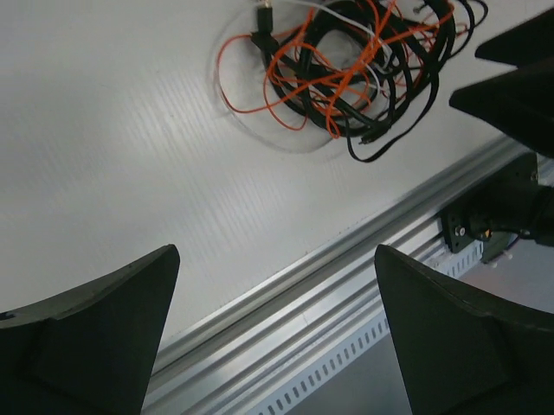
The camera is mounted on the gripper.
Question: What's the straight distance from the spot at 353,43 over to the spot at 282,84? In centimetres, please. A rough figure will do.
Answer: about 9 centimetres

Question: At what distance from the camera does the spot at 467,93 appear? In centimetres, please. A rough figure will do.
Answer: about 24 centimetres

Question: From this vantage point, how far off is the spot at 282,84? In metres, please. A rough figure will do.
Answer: about 0.29 metres

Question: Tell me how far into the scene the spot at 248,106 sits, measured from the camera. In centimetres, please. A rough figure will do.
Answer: about 29 centimetres

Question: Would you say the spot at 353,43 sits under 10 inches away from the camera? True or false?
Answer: false

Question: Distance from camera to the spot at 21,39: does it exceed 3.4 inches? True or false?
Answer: true

